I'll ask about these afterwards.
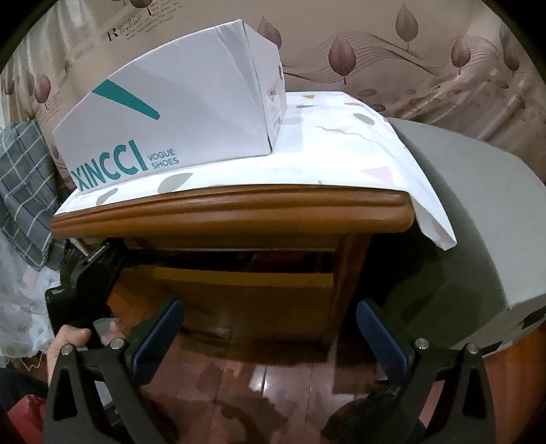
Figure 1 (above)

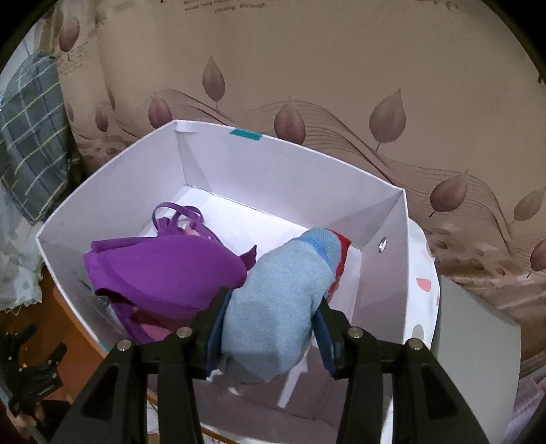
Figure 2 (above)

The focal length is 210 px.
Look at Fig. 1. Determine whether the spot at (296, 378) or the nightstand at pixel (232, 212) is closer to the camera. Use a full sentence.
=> The spot at (296, 378) and the nightstand at pixel (232, 212) differ in depth, and the closer of them is the nightstand at pixel (232, 212).
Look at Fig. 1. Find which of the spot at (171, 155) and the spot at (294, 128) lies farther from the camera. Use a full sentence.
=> Of the spot at (171, 155) and the spot at (294, 128), the one farther from the camera is the spot at (294, 128).
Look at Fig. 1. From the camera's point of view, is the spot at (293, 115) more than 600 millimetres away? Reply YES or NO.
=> NO
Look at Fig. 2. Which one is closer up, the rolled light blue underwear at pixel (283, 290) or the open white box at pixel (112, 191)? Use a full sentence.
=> Checking the rolled light blue underwear at pixel (283, 290) against the open white box at pixel (112, 191), the one with less depth is the rolled light blue underwear.
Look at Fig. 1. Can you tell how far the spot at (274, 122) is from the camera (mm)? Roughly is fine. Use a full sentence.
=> Judging by eye, the spot at (274, 122) is 175 millimetres from the camera.
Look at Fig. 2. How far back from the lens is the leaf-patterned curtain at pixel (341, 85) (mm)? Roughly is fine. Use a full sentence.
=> In camera coordinates, the leaf-patterned curtain at pixel (341, 85) has a depth of 224 millimetres.
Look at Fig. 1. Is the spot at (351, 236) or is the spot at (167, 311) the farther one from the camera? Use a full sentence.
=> Between the spot at (351, 236) and the spot at (167, 311), the greater distance from the camera belongs to the spot at (351, 236).
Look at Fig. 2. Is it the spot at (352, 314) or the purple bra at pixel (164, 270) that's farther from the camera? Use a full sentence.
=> Given the spot at (352, 314) and the purple bra at pixel (164, 270), the farther one from the lens is the spot at (352, 314).
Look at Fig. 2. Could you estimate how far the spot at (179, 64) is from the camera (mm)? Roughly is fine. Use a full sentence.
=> The spot at (179, 64) has a depth from the camera of 269 millimetres.
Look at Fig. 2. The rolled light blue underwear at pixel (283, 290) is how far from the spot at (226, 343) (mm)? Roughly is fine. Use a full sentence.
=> The spot at (226, 343) and the rolled light blue underwear at pixel (283, 290) sit about 36 millimetres from each other.
